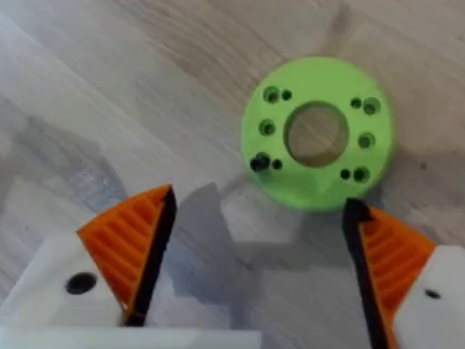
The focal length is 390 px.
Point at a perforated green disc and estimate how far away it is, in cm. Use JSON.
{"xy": [316, 80], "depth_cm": 22.2}
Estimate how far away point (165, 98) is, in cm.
25.6
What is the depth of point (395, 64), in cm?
23.3
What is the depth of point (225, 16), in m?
0.248
